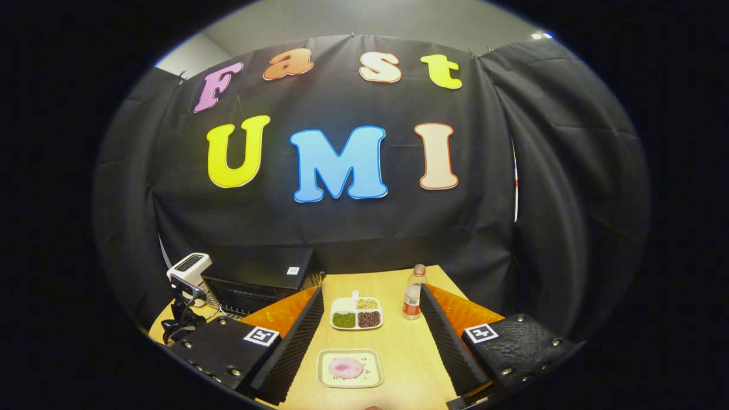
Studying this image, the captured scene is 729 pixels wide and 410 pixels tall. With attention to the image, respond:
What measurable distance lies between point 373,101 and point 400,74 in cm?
21.7

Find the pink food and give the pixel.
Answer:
(346, 368)

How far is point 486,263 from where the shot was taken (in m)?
0.722

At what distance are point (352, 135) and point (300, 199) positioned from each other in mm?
324

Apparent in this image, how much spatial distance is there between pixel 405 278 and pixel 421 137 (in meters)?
0.634

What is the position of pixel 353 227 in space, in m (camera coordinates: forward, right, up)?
(0.707, -0.041, -0.096)

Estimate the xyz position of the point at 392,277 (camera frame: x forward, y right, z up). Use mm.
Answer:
(705, 115, -335)

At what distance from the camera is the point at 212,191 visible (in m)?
0.600

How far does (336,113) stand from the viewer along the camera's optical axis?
618 mm

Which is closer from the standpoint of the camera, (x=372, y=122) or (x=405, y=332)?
(x=405, y=332)

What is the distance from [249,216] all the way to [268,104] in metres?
0.519

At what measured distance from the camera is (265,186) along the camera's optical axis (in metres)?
0.647

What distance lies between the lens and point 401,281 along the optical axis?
2.219ft

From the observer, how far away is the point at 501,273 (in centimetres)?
71.9

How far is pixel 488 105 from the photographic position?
60.6 cm

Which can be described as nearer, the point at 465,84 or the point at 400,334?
the point at 400,334

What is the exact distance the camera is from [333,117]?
621mm
